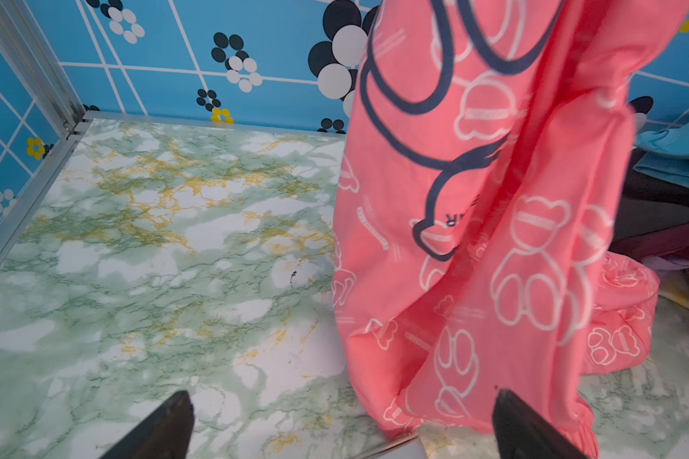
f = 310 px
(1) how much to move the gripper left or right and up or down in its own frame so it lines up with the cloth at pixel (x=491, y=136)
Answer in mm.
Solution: right by 71 millimetres / up by 61 millimetres
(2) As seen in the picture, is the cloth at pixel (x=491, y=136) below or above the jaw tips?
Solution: above
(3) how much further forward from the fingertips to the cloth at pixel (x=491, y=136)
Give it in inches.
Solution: 3.2 inches
